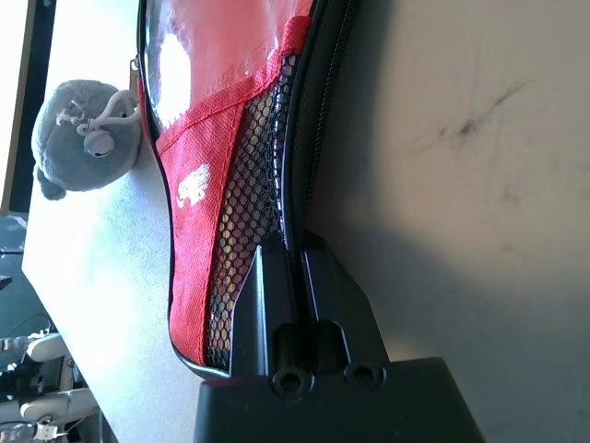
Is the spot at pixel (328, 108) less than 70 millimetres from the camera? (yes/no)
no

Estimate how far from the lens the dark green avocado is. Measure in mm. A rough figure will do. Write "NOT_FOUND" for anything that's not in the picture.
NOT_FOUND

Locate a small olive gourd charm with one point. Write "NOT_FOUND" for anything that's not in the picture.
NOT_FOUND

